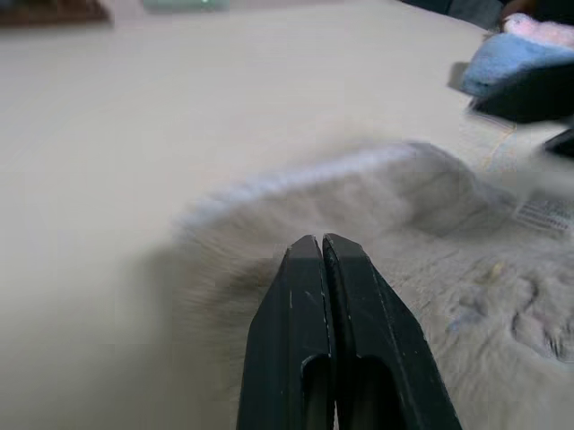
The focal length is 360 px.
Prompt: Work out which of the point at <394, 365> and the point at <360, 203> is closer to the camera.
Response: the point at <394, 365>

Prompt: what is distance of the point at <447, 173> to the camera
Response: 6 inches

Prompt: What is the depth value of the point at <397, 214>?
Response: 6 inches

